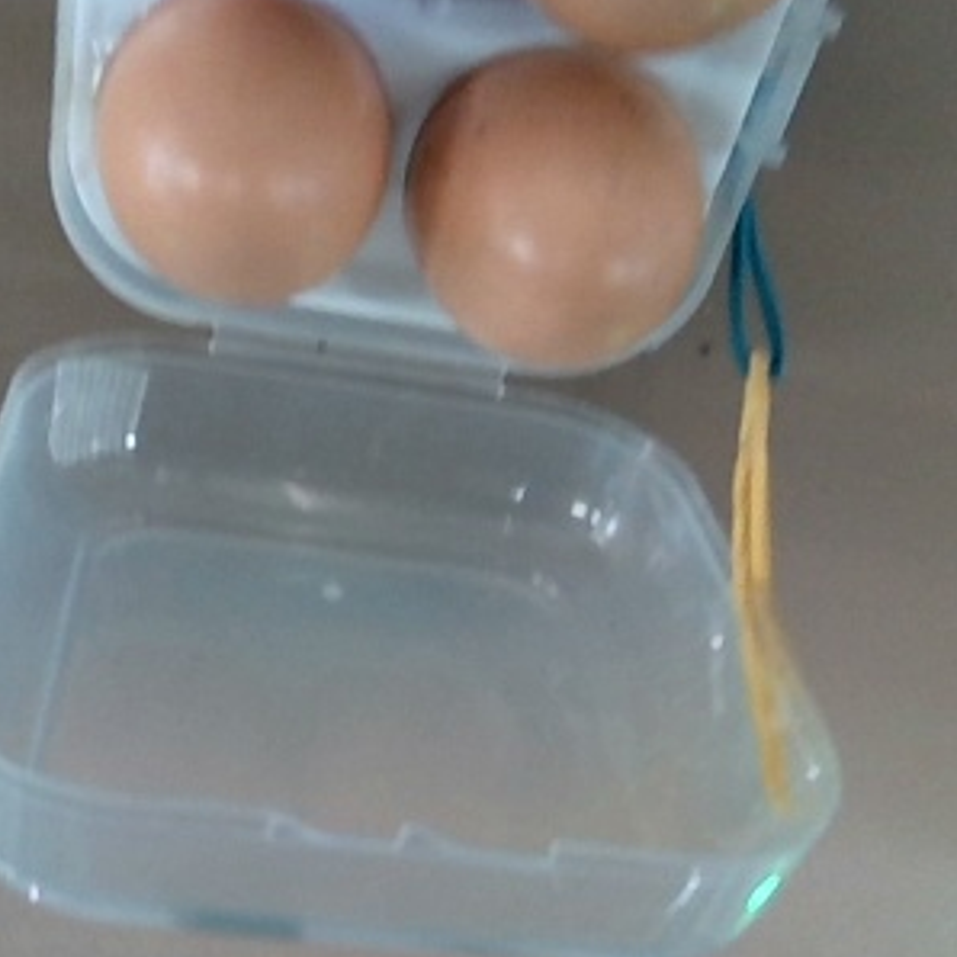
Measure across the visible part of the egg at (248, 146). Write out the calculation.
True span ≈ 4.0 cm
Edges: (98, 119), (386, 171)
Span in the image = √((386 - 98)² + (171 - 119)²) = 293 px
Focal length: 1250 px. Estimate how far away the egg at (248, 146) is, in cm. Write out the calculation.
Distance from the camera = focal length × true span / span in the image = 1250 × 4.0 / 293 = 17.1 cm
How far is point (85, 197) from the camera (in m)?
0.182
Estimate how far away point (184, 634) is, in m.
0.186
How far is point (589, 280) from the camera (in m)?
0.172
